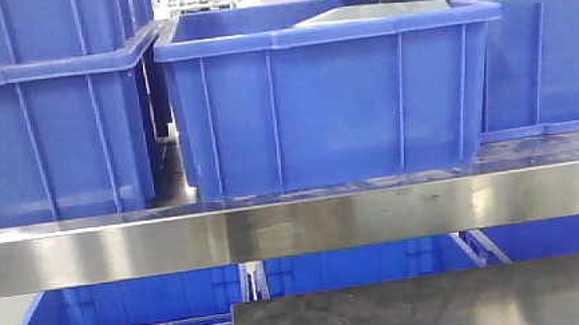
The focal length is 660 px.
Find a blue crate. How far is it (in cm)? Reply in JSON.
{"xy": [282, 107], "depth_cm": 67.5}
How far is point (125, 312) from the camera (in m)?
1.429
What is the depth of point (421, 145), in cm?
70.6
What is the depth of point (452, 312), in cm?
61.7
